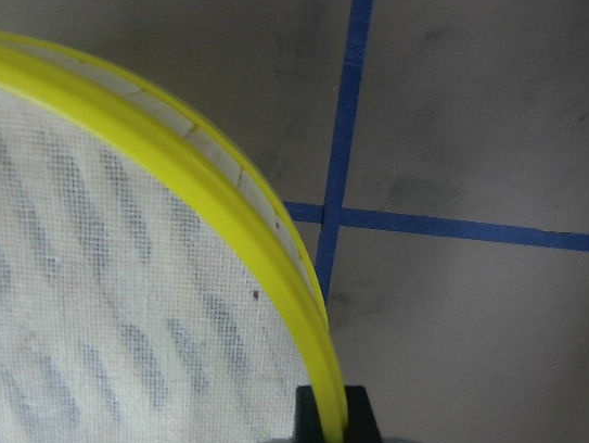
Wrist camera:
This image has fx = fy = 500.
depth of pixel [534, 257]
28 cm
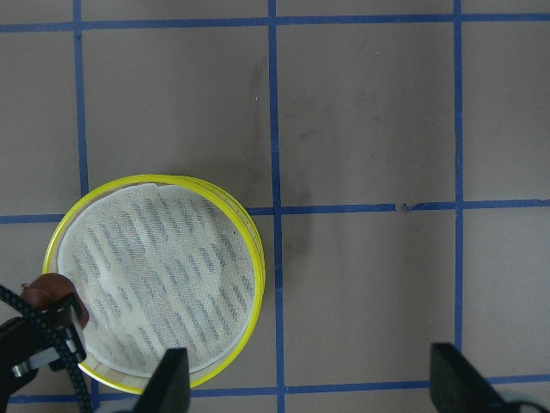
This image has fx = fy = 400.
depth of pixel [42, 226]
51 cm
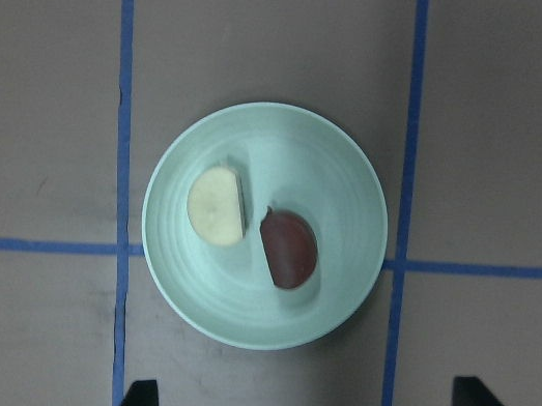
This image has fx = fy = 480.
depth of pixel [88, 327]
42 cm
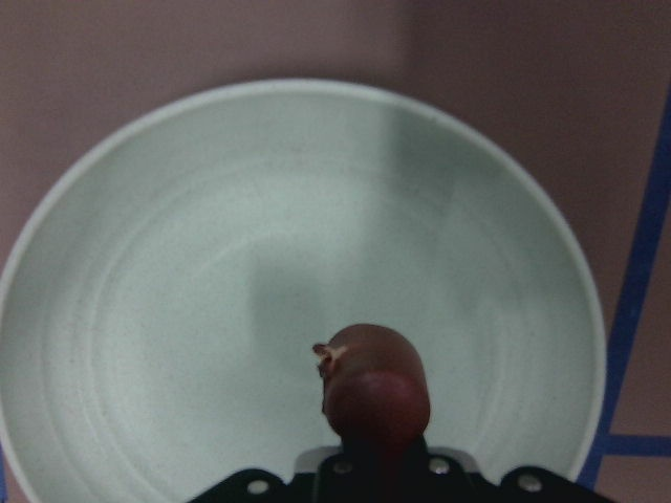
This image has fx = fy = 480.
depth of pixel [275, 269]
17 cm
